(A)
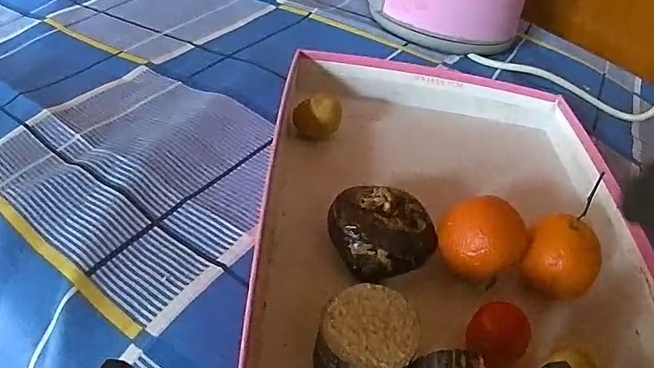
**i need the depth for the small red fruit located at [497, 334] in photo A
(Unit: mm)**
approx. 175 mm

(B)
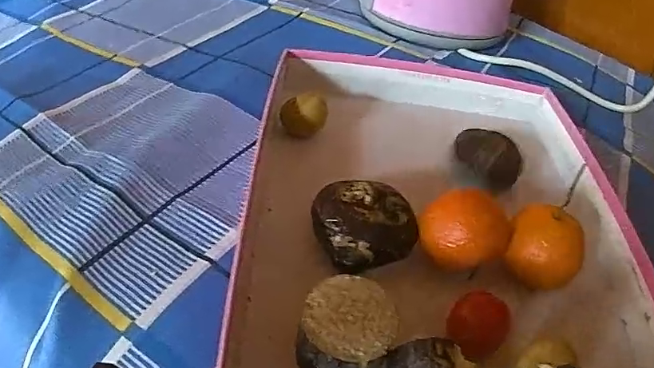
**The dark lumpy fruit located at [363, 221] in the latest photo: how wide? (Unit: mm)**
approx. 44 mm

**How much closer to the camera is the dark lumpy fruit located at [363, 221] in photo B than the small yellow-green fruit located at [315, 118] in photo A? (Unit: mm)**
57 mm

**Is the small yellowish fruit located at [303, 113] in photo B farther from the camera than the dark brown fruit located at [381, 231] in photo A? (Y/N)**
Y

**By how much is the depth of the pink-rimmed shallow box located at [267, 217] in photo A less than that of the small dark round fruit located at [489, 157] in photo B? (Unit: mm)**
56 mm

